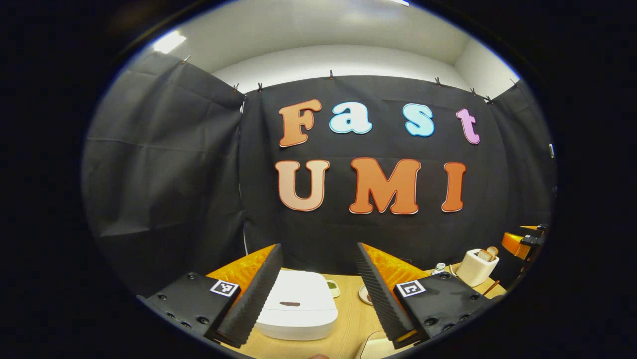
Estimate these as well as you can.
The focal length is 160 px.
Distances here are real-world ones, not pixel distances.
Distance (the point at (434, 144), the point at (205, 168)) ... 1263 millimeters.
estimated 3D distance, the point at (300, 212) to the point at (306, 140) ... 465 millimeters.
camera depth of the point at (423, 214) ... 689 millimeters.
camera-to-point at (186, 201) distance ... 585 millimeters.
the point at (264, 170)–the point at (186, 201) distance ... 538 millimeters.
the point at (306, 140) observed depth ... 883 millimeters.
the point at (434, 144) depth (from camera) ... 674 millimeters.
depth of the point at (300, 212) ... 882 millimeters.
